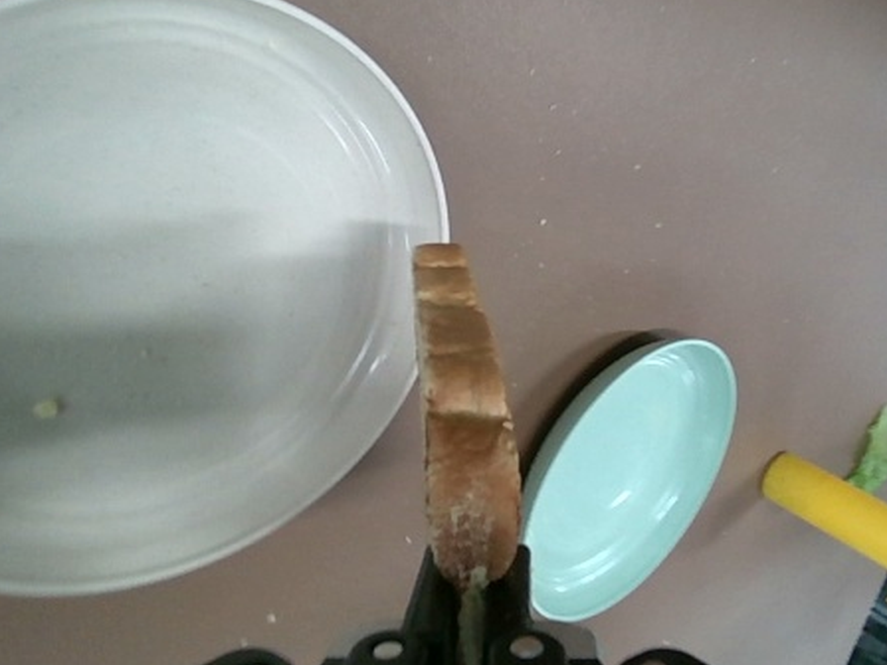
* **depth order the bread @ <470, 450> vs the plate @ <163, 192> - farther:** the plate
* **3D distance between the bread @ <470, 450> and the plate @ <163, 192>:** 16 centimetres
